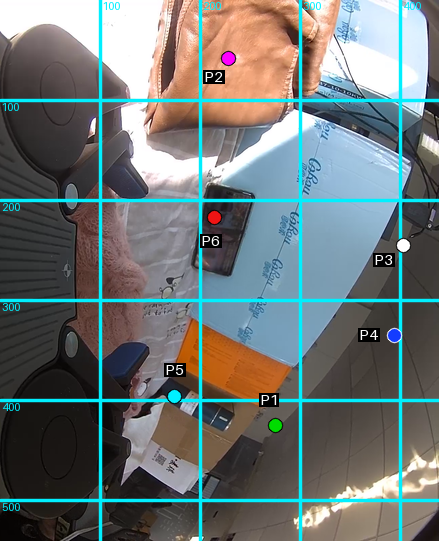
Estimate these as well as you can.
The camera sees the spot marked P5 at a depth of 0.62 m.
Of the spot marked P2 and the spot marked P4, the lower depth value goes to the spot marked P2.
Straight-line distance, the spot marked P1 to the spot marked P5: 5.84 m.
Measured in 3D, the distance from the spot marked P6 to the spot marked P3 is 4.15 m.
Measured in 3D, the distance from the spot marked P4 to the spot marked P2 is 3.49 m.
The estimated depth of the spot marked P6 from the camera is 0.39 m.
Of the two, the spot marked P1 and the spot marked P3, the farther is the spot marked P1.
